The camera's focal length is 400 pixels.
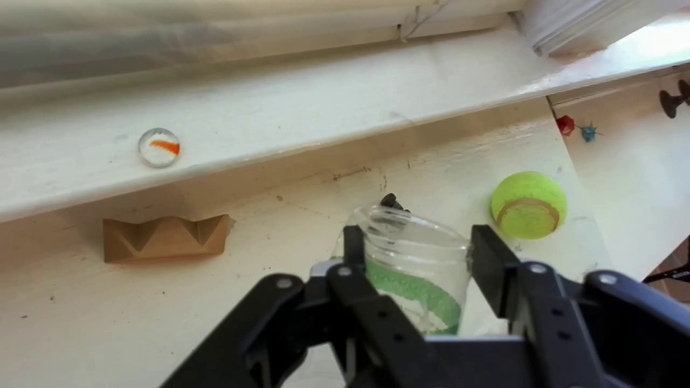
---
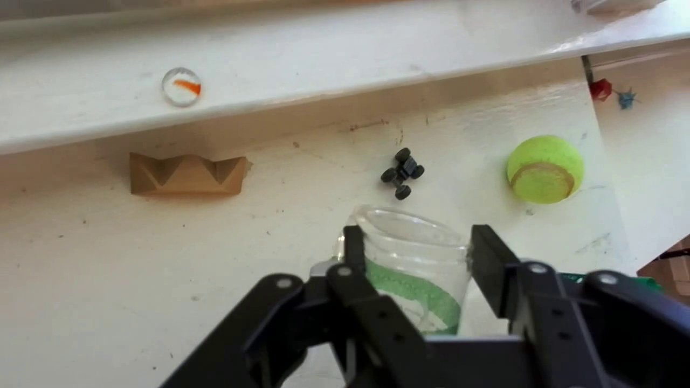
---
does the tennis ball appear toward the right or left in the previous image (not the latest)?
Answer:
right
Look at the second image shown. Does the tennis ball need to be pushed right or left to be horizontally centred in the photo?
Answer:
left
